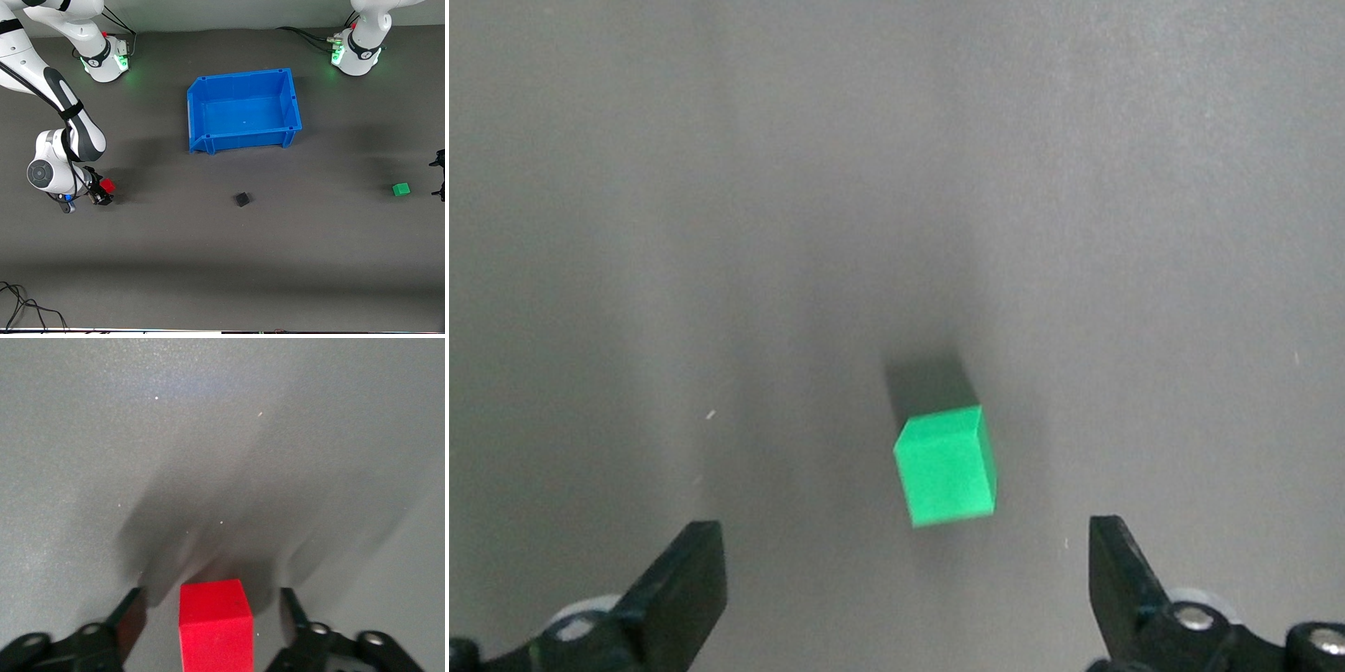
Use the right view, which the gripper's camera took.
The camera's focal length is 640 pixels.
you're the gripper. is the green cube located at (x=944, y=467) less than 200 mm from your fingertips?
yes

